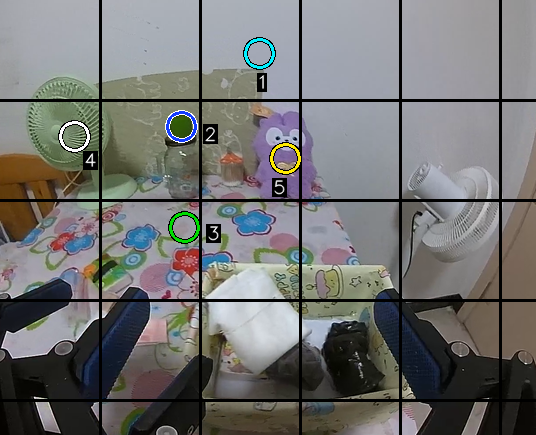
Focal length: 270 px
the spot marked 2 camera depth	531 millimetres
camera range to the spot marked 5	586 millimetres
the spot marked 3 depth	508 millimetres
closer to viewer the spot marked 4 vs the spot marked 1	The spot marked 4
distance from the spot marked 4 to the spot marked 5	455 millimetres
